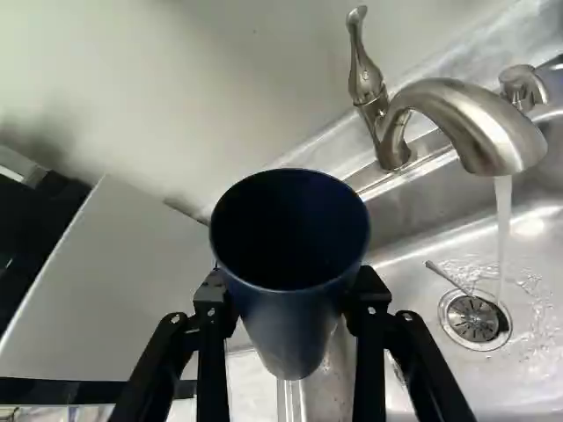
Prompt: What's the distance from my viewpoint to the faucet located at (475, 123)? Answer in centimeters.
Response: 15.3 cm

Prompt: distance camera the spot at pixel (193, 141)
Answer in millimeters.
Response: 456 mm

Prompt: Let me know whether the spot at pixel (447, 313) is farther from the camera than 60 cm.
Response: no

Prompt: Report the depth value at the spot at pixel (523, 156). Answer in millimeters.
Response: 143 mm

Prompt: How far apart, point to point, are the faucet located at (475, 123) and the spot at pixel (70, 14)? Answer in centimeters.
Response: 52.7 cm

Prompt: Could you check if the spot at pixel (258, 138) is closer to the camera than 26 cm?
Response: no

